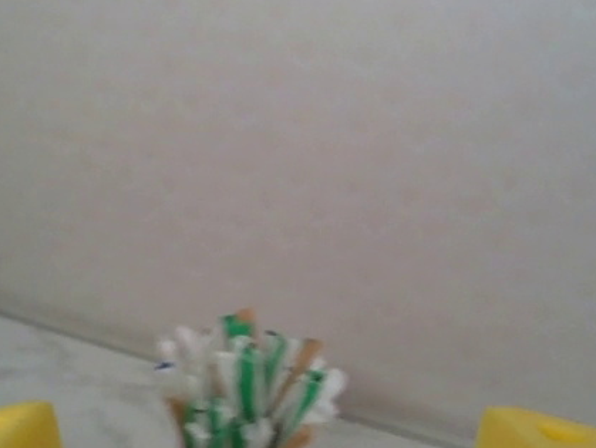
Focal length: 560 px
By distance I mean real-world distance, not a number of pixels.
[request] how far point (406, 90) from point (191, 16)
[reply] 9.8in
[request] how far point (420, 34) from point (589, 333)
[reply] 14.1in
[request] how far point (383, 204) from point (352, 2)
[reply] 8.4in
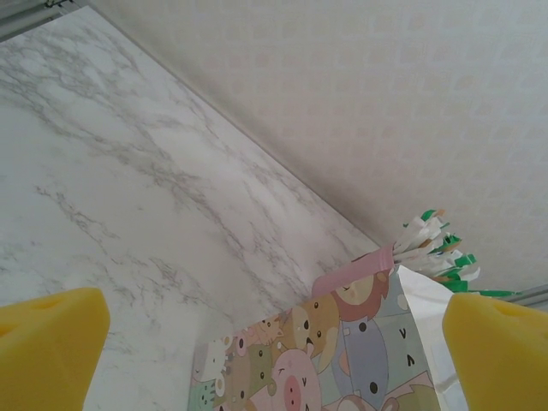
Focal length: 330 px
[request] how far point (269, 132) from point (56, 55)
[reply] 14.4in
[request] how far point (527, 125) from point (415, 139)
[reply] 6.9in
[request] how far point (359, 291) from point (451, 394)
[reply] 3.0in
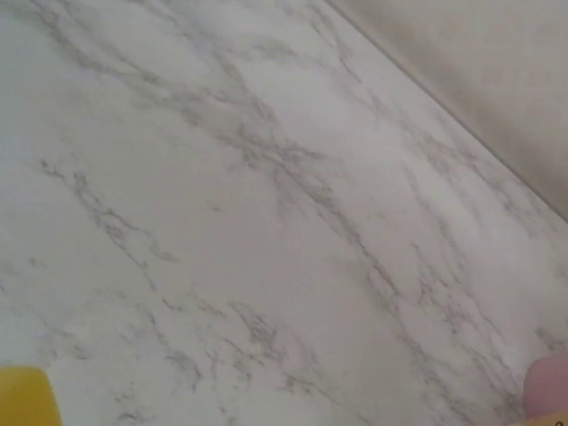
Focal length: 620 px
[request] how far point (428, 65) from point (500, 267)
[reply] 8.7in
[request] how far point (280, 412) from point (374, 88)
[reply] 12.8in
[request] how far point (2, 298) from point (213, 69)
[reply] 9.1in
